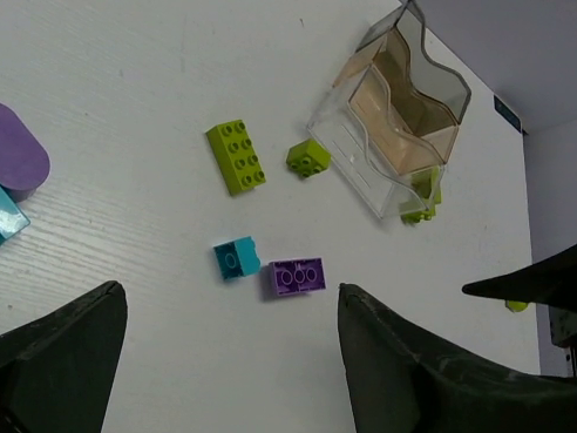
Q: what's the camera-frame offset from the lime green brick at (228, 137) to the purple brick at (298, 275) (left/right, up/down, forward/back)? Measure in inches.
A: Right 2.6 in, then down 5.0 in, then forward 1.0 in
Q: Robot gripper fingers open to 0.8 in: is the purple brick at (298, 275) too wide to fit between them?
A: Yes
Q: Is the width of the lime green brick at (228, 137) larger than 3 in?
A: No
